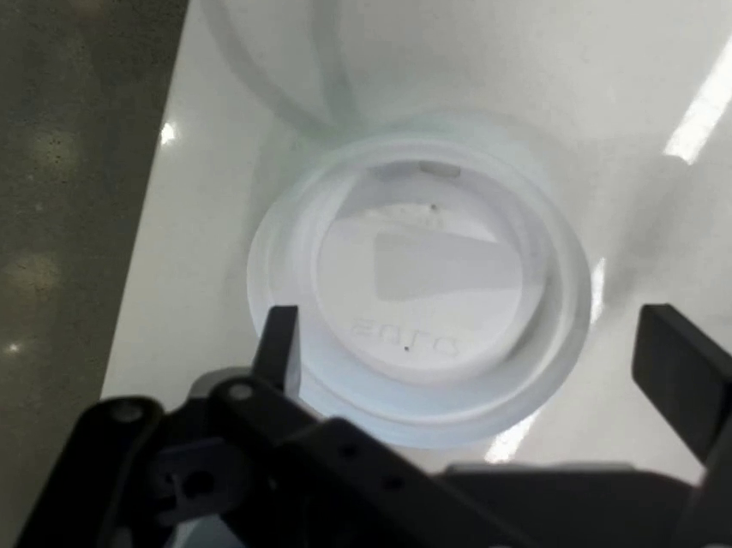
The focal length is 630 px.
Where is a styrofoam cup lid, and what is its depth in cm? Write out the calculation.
Pixel: (417, 247)
Edge pixels: (332, 154), (508, 426)
Span in the image = sqrt((508 - 332)^2 + (426 - 154)^2) = 324 px
Physical span: about 9.8 cm
Distance from the camera = focal length * physical span / span in the image = 630 * 9.8 / 324 = 19.1 cm
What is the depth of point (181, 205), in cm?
19.2
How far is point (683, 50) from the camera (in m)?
0.152
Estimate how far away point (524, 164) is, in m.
0.169
